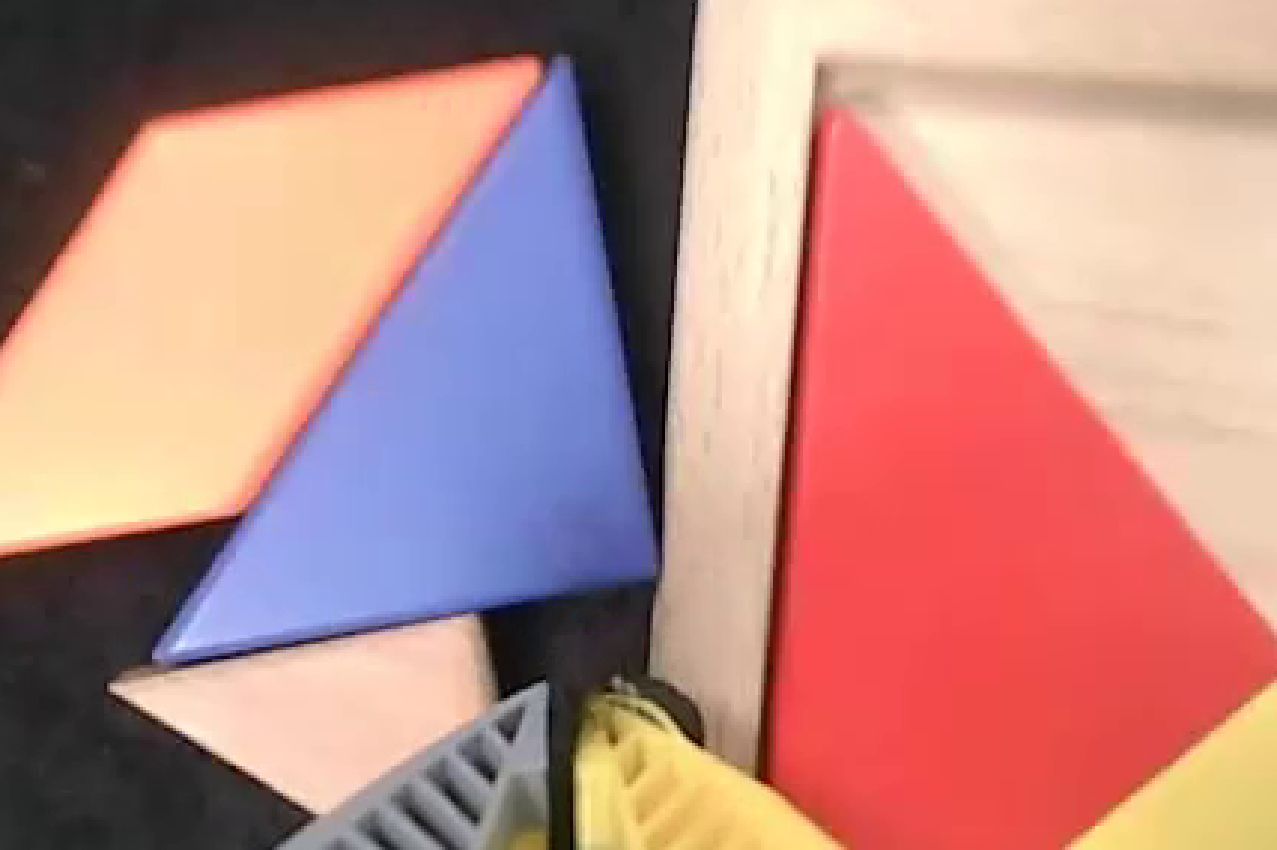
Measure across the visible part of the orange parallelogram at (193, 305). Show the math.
Physical size ≈ 2.5 cm
Endpoints: (79, 225), (320, 395)
Size in pixels = √((320 - 79)² + (395 - 225)²) = 295 px
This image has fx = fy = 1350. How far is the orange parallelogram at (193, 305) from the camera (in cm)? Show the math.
Distance = focal length × physical size / size in pixels = 1350 × 2.5 / 295 = 11.4 cm
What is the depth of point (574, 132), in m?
0.116
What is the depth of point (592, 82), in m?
0.122
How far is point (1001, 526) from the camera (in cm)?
12.8
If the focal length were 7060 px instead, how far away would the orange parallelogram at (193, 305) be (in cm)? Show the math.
Distance = focal length × physical size / size in pixels = 7060 × 2.5 / 295 = 59.8 cm
